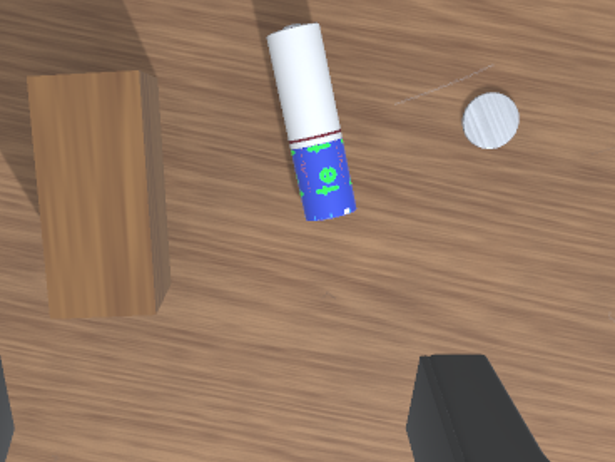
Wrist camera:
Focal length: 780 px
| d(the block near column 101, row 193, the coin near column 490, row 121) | 140 millimeters |
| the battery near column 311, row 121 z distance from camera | 268 millimeters |
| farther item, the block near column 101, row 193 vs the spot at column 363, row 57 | the spot at column 363, row 57 |
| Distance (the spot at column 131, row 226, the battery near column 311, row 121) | 72 millimeters |
